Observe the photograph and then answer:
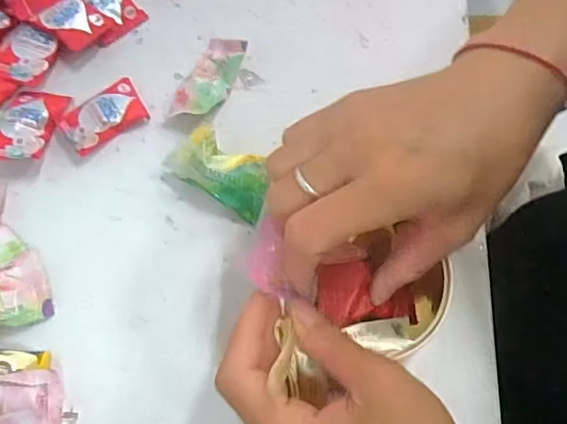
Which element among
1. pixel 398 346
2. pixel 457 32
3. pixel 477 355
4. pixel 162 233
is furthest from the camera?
pixel 457 32

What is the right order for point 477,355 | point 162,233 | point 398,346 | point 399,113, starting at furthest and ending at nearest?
point 162,233 > point 477,355 > point 398,346 > point 399,113

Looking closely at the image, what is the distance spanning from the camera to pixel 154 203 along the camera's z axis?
0.340 m

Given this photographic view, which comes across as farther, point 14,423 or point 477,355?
point 477,355

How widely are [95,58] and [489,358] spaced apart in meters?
0.308

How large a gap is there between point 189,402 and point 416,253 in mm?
146

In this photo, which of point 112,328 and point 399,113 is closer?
point 399,113

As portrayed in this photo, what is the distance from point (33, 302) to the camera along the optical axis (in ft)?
1.036

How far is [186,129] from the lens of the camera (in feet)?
1.172

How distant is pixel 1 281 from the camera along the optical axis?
12.31 inches

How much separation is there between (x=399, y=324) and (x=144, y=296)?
0.145m

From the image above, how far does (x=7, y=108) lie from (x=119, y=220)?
4.09 inches

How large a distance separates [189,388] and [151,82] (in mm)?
193

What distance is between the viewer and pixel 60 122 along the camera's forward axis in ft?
1.172

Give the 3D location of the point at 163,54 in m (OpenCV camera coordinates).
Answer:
(-0.079, -0.105, 0.377)

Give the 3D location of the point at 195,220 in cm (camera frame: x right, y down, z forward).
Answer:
(-5.2, 0.5, 33.6)

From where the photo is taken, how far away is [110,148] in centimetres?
35.4

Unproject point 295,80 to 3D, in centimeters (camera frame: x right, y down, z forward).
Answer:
(0.8, -8.5, 36.5)

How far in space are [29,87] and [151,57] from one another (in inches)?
3.11

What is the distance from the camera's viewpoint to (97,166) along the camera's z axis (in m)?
0.349

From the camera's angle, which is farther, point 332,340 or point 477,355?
point 477,355

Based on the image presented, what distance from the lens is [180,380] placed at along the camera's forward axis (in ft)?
1.007

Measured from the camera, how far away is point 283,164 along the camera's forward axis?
0.252 m
